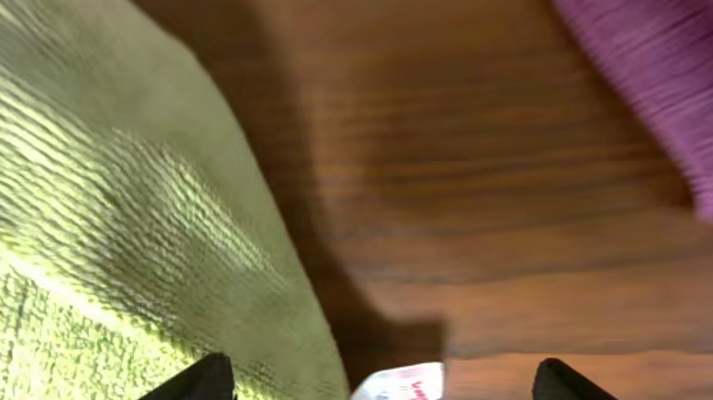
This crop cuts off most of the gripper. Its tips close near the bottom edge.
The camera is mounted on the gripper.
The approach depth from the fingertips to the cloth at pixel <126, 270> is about 0.013 meters.
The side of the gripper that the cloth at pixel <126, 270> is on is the left.
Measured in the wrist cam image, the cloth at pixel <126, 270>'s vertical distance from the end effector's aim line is 0.022 meters up.
